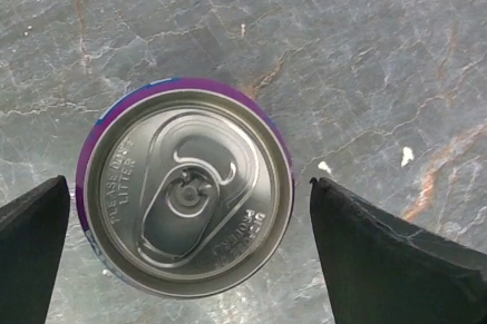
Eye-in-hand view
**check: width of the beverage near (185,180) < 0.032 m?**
nope

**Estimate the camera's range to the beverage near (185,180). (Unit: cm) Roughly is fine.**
11 cm

